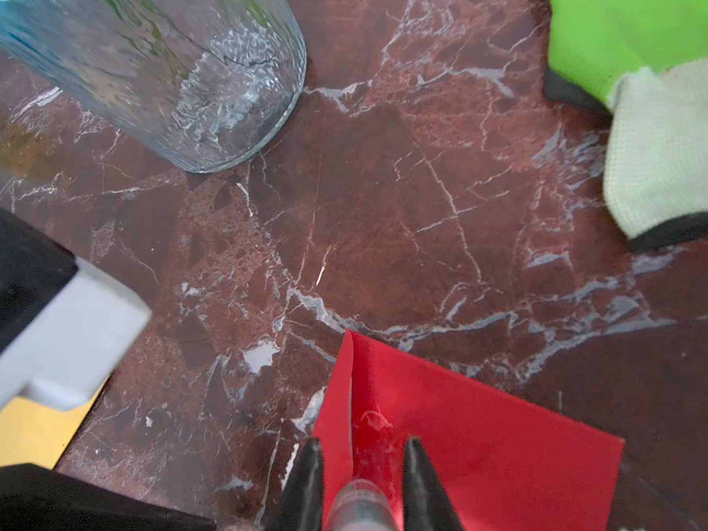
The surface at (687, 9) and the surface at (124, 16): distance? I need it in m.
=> 0.226
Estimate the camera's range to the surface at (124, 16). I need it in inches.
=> 5.3
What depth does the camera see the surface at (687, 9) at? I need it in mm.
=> 127
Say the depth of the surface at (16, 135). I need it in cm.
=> 34.1
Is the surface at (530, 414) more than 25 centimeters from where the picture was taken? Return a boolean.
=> false
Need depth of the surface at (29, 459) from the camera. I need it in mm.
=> 210
